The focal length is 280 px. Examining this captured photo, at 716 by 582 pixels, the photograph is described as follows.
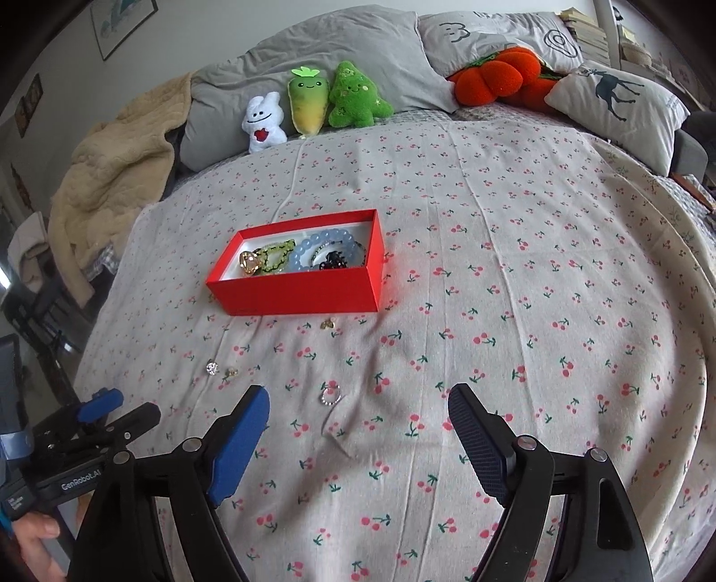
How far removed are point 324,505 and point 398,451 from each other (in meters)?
0.062

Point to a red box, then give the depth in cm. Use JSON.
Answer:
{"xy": [309, 289], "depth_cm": 24.5}

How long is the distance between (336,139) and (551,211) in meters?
0.409

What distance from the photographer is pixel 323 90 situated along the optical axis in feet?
1.752

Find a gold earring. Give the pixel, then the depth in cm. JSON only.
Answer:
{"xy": [329, 323], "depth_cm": 26.2}

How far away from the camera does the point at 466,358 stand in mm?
206

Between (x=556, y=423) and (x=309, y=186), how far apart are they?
47.6cm

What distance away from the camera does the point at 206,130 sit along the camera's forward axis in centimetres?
62.9

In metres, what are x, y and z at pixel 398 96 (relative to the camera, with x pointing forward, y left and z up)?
(0.583, -0.109, 0.604)

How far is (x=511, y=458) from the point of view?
6.2 cm

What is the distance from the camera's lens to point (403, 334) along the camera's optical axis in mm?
232

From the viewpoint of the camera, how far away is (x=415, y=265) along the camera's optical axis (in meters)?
0.279

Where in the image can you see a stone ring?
[211, 368]

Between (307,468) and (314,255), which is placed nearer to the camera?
(307,468)

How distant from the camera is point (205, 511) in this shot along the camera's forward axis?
1.77 inches

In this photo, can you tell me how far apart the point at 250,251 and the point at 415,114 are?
25.07 inches

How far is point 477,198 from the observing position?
331mm

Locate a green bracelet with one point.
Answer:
(278,258)

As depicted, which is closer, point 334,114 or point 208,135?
point 334,114

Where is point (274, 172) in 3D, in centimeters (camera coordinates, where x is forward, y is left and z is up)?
(47.4, 16.9, 28.0)

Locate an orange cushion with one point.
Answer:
(492, 76)

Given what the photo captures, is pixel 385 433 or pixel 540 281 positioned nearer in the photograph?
pixel 385 433

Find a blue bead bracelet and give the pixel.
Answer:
(313, 251)
